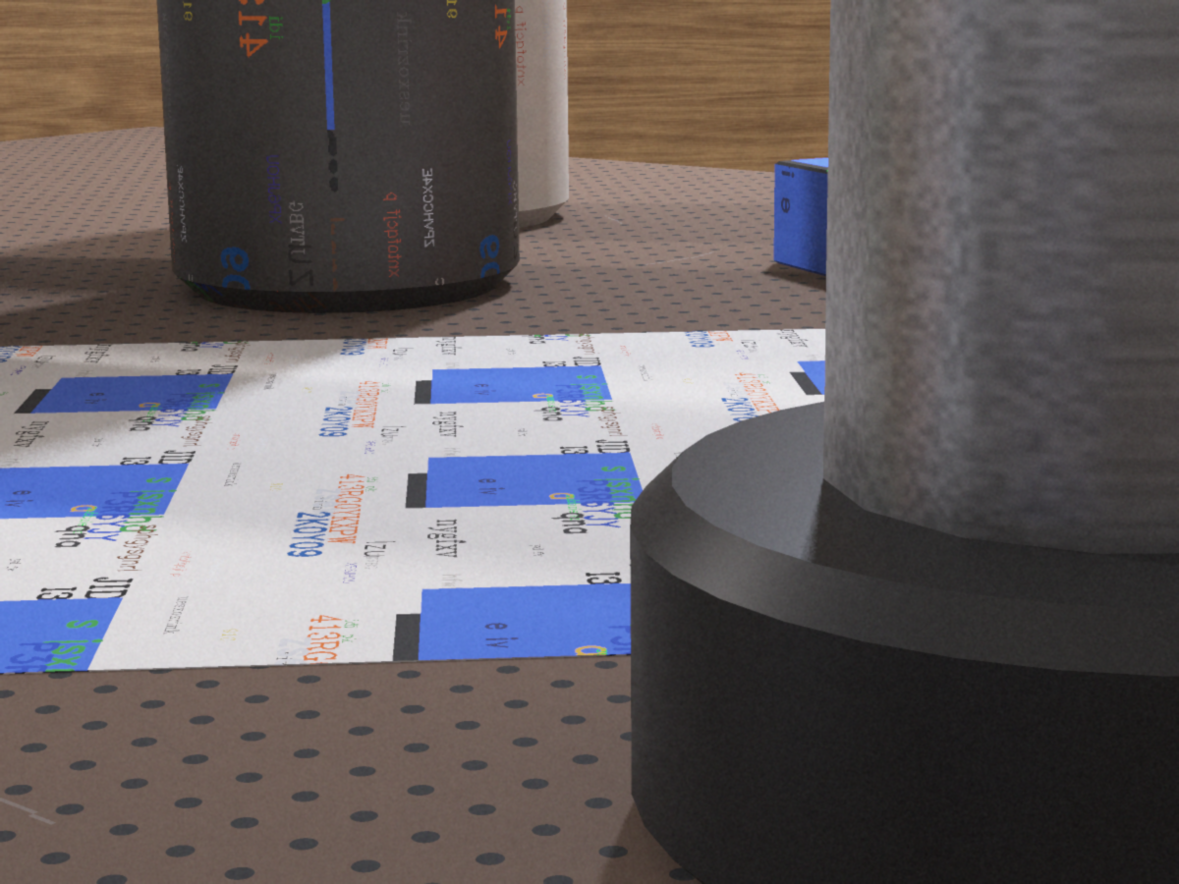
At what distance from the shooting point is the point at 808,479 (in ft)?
0.670

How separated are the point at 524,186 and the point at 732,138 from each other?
2272 mm

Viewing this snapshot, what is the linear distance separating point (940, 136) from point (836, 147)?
17mm

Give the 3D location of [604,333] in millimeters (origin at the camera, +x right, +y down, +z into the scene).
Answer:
(3, -24, 467)

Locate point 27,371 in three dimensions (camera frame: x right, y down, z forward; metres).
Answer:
(-0.113, -0.014, 0.432)

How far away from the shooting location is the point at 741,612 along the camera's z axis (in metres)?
0.180

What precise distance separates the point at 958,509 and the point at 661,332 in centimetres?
28.4

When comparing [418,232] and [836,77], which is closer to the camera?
[836,77]

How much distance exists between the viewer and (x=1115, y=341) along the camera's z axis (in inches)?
6.90

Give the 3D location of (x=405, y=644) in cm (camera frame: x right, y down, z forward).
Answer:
(-2.3, 2.5, 26.5)

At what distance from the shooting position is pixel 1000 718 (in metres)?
0.166

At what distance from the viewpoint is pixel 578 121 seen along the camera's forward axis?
282.7 centimetres

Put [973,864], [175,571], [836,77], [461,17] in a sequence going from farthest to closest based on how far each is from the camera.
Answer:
[461,17] → [175,571] → [836,77] → [973,864]

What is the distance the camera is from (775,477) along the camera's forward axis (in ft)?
0.673

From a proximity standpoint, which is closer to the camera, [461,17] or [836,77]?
[836,77]

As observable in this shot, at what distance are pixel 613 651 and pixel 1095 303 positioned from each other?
4.01 inches

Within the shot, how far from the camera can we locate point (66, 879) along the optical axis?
0.661ft

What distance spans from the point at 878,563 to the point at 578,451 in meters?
0.186

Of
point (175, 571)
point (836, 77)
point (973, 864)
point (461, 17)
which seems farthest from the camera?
point (461, 17)

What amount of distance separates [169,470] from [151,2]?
2481 mm

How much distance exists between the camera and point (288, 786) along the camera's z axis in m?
0.223

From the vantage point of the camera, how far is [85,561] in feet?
0.990
